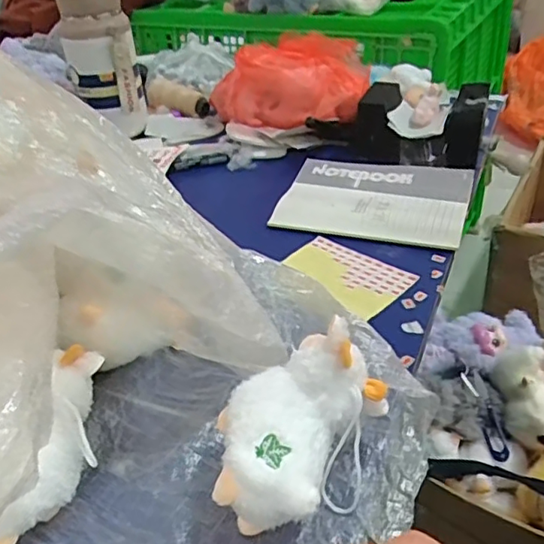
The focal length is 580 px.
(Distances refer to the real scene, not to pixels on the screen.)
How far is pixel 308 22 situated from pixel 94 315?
733 millimetres

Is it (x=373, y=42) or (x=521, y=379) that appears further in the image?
(x=373, y=42)

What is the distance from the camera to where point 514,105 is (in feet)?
6.483

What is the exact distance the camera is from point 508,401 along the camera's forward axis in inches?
29.99

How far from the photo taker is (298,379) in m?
0.350

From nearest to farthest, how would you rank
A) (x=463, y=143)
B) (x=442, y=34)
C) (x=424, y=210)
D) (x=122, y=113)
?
(x=424, y=210) < (x=463, y=143) < (x=122, y=113) < (x=442, y=34)

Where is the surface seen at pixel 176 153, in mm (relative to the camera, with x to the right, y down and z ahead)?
(-127, -158, 774)

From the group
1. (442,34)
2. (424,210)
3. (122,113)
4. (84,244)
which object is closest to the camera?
(84,244)

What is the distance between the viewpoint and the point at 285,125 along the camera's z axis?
2.665 ft

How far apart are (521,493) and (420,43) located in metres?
0.657

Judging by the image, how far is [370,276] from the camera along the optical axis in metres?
0.545

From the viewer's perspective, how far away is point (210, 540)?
33.6cm

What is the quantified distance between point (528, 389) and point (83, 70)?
0.710m

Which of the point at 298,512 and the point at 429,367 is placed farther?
the point at 429,367

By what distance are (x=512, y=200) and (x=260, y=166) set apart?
701 millimetres

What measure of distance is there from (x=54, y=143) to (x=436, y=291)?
13.28 inches

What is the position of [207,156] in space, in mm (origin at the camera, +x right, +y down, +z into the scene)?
(-84, -151, 761)

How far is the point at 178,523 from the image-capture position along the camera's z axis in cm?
34.4

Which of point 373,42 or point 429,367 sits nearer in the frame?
point 429,367

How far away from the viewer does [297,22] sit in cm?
96.6

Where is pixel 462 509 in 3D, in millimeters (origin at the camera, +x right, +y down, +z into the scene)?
(224, 279, 684)

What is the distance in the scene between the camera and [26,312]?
311mm

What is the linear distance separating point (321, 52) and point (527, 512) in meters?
0.645
